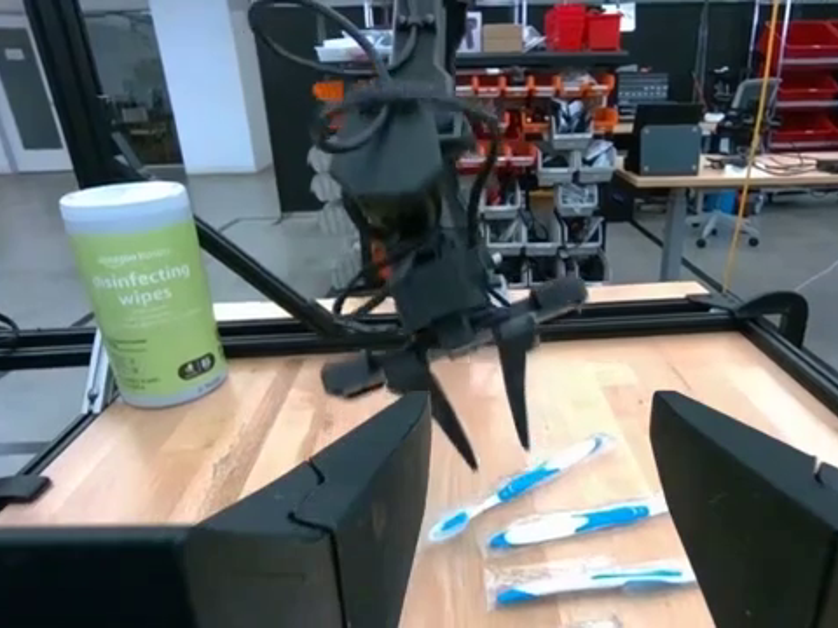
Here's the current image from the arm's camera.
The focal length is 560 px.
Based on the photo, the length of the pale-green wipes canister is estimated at 22.1 centimeters.
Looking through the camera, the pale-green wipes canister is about 52.0 centimeters away.
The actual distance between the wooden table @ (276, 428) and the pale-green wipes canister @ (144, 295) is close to 17.5 centimeters.
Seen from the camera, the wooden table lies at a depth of 52.9 centimeters.
